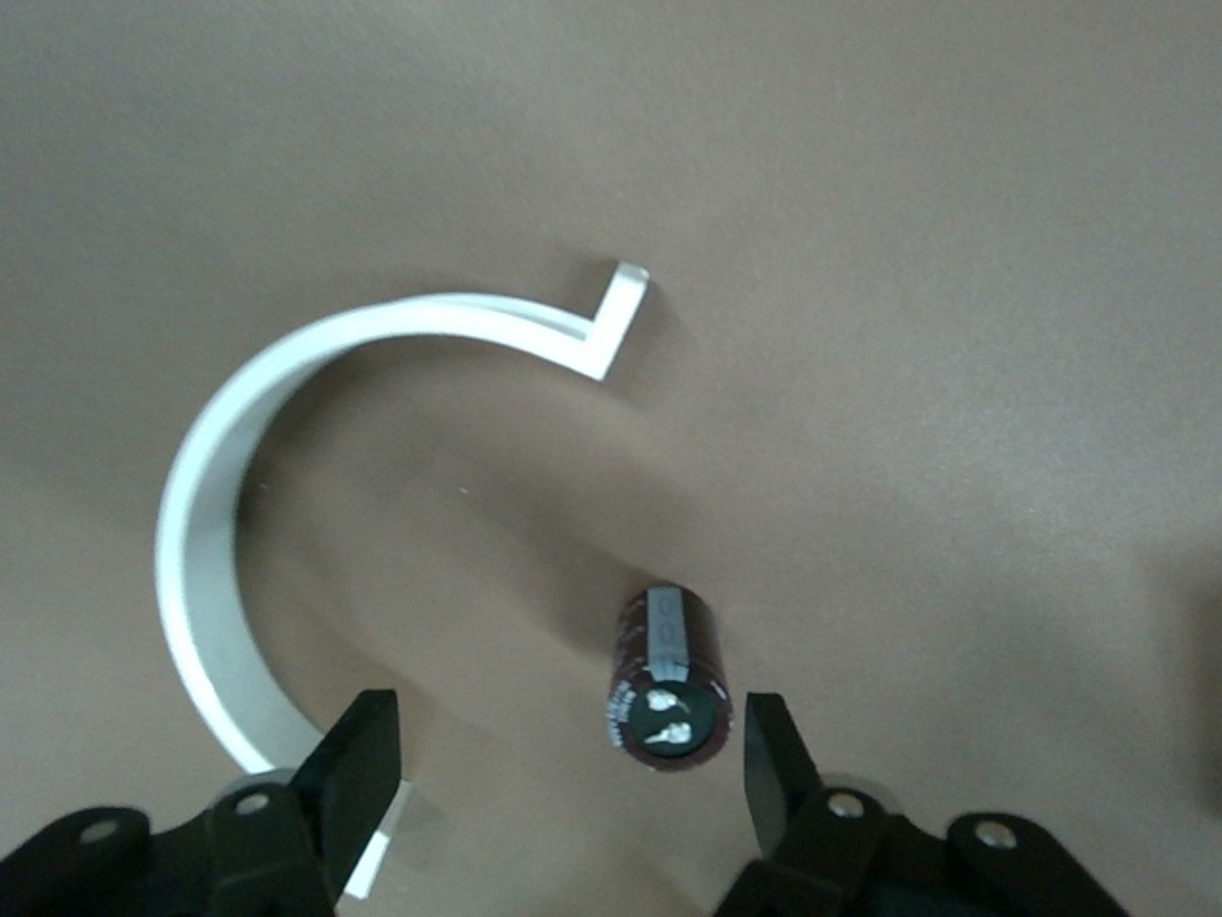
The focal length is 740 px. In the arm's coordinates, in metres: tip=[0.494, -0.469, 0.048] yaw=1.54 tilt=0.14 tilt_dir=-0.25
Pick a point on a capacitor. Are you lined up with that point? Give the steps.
Capacitor: pixel (669, 705)
Going straight down, the gripper lands at: (586, 642)
Offset right in the picture ≈ 0.023 m
Offset up in the picture ≈ 0.010 m (as if seen from straight overhead; perspective puts the point's pixel below the landing spot)
Picture right, in the arm's axes = (cos(yaw), sin(yaw)) = (cos(1.54), sin(1.54)) = (0.031, 1.000)
Picture up, in the arm's axes = (-sin(yaw), cos(yaw)) = (-1.000, 0.031)
Move = offset right × picture right + offset up × picture up = 0.023 × (0.031, 1.000) + 0.010 × (-1.000, 0.031) = (-0.009, 0.023) m
Goal = tip + move = (0.494, -0.469) + (-0.009, 0.023) = (0.485, -0.446) m
Length of the move = √((-0.009)² + 0.023²) = 0.025 m
Lined up (within 0.02 m)? 0.025 ≥ 0.02, so no
